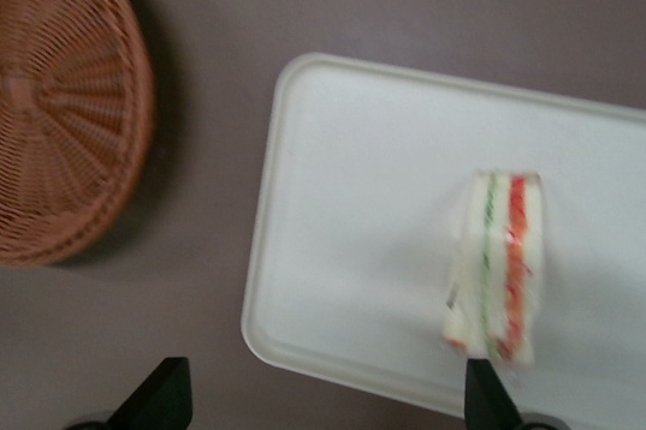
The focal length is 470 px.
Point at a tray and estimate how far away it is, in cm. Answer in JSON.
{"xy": [363, 161], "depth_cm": 37.7}
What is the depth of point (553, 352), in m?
0.373
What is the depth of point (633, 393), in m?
0.367
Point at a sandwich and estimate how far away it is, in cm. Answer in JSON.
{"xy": [497, 269], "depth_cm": 36.4}
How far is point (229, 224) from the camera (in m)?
0.408
